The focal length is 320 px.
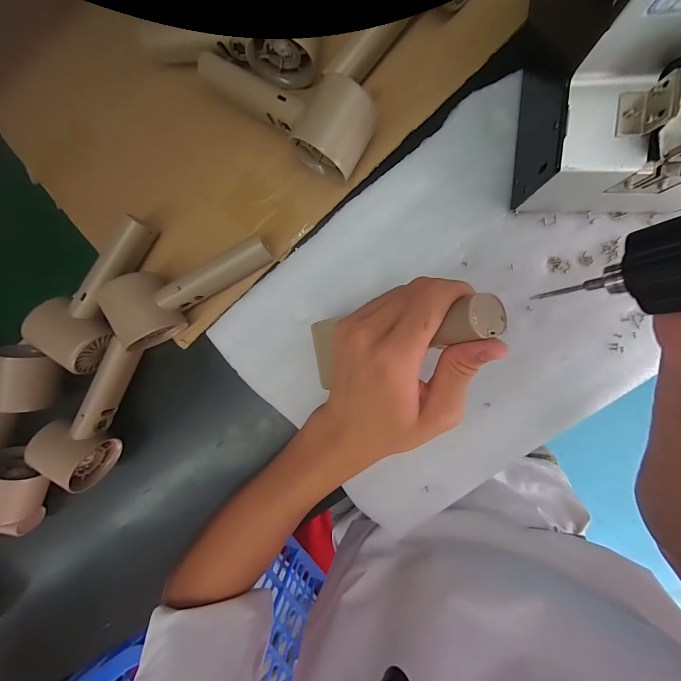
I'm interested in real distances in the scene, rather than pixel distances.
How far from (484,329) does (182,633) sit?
290 millimetres

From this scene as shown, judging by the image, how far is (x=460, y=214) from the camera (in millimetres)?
281

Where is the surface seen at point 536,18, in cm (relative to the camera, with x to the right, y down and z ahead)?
(16.0, -26.3, 25.8)

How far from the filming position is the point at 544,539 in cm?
31.4

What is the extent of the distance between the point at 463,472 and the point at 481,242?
0.680 ft

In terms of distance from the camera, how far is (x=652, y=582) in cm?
30.3

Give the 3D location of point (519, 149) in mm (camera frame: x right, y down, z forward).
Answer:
(151, -161, 267)

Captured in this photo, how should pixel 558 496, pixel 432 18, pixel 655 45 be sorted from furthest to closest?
pixel 558 496 → pixel 432 18 → pixel 655 45

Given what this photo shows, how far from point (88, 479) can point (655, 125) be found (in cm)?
53.3

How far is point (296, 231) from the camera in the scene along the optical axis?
30.4 centimetres

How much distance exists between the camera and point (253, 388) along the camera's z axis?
31.3cm

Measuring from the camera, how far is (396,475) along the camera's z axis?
304 millimetres

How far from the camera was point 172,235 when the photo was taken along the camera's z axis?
12.16 inches

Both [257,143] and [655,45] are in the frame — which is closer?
[655,45]

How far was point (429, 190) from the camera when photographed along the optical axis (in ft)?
0.922

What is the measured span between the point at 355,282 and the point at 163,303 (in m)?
0.173

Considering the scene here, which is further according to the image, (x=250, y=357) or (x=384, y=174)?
(x=250, y=357)

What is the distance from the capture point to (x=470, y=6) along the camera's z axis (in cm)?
26.4

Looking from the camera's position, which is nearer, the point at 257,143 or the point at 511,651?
the point at 511,651

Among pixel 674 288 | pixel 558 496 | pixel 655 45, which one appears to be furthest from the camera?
pixel 558 496

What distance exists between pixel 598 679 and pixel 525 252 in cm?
28.2

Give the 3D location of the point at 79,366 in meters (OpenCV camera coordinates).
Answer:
(-0.246, 0.025, 0.299)

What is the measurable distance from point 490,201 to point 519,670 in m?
0.329
